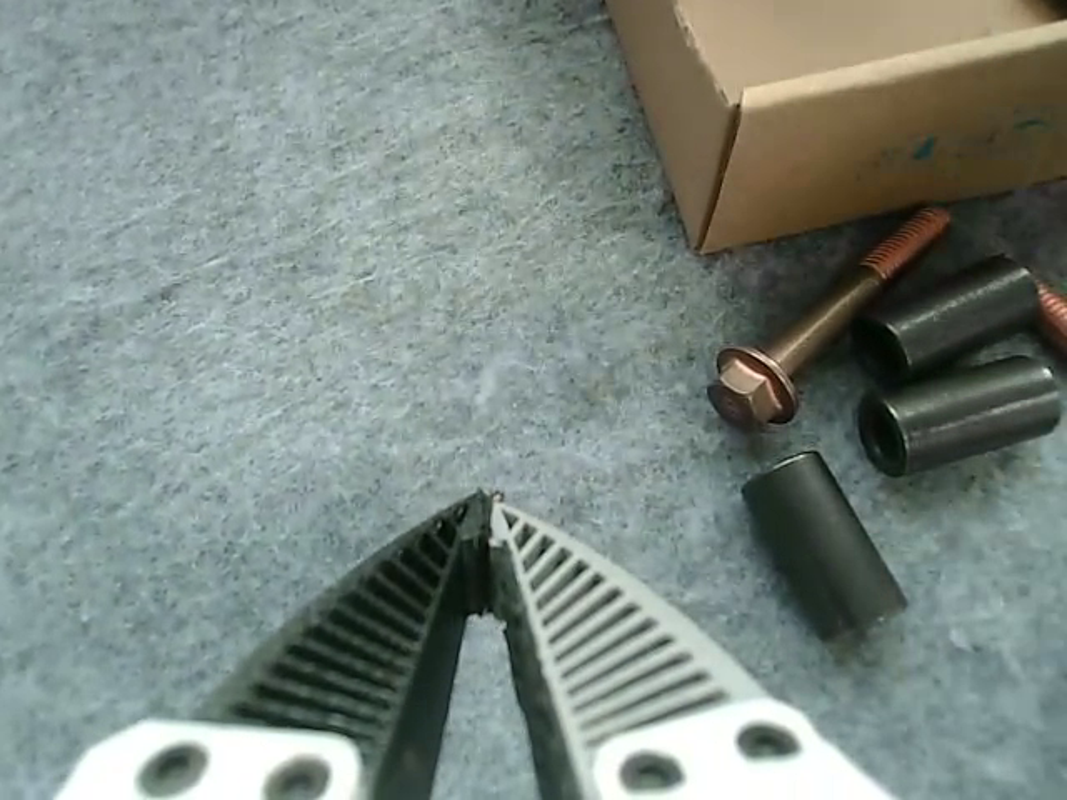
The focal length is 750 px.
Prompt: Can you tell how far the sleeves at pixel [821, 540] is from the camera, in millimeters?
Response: The camera is 145 mm from the sleeves at pixel [821, 540].

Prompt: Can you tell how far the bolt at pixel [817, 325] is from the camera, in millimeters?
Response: The camera is 165 mm from the bolt at pixel [817, 325].

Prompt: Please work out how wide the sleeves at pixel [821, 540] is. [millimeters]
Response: About 18 mm.

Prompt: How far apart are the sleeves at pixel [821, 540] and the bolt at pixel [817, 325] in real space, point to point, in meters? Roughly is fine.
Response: Roughly 0.05 m.

